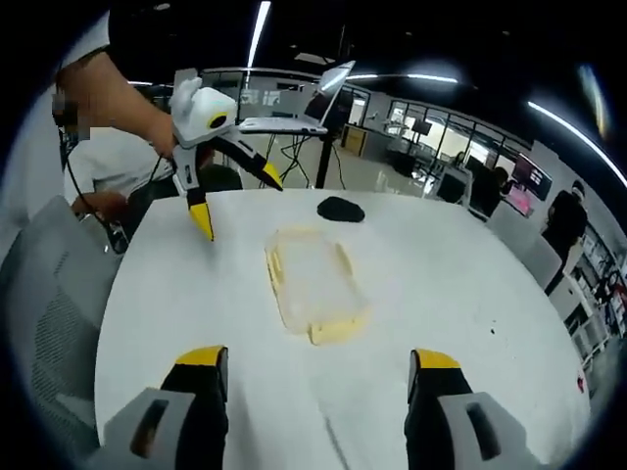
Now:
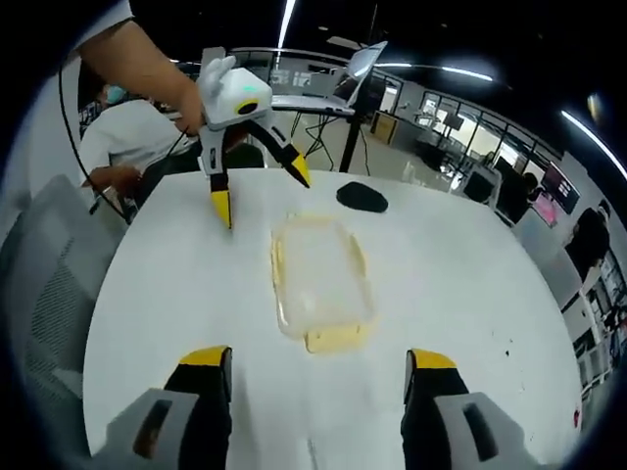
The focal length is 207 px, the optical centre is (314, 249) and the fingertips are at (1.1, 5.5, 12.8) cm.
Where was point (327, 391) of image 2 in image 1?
[334, 376]
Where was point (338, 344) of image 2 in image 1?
[337, 335]
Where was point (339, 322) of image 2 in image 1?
[335, 317]
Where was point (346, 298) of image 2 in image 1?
[339, 296]
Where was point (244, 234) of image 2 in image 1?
[236, 249]
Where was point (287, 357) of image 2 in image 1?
[292, 350]
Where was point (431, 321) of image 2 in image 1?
[419, 311]
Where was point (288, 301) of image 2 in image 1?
[289, 302]
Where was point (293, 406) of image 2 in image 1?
[301, 395]
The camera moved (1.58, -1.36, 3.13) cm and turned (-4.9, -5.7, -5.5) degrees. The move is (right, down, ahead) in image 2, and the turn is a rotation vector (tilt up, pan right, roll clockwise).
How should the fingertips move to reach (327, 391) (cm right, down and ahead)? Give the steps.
Same point in image 1: (334, 376)
Lens distortion: too large to triangulate
Depth by eye ≈ 15.9 cm
Right of the camera ≈ 1.2 cm
Down from the camera ≈ 13.1 cm
From the fingertips = (right, down, depth) - fingertips = (1.2, 13.1, 15.9) - (1.1, 5.5, 12.8) = (0.1, 7.6, 3.1) cm
Would closing now pinch that exact spot? no
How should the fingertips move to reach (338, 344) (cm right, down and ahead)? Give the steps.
Same point in image 1: (337, 335)
Lens distortion: small
Corrected for the turn = (337, 335) rotated by (4.9, 5.7, 5.5) degrees = (350, 319)
Disparity in y = 319 - 344 = -25 px
Pixels from centre = 319 - 249 = 70 px
Depth = (focal length × move down - pixels from centre × move ahead) / disparity = (207 × (-1.36) - 70 × 3.13) / (-25) = (-281.52 - 219.1) / (-25) = -500.62 / (-25) = 20.0 cm
Right of the camera ≈ 2.5 cm
Down from the camera ≈ 9.9 cm
From the fingertips = (right, down, depth) - fingertips = (2.5, 9.9, 20.0) - (1.1, 5.5, 12.8) = (1.4, 4.4, 7.2) cm
Would closing now pinch that exact spot? no
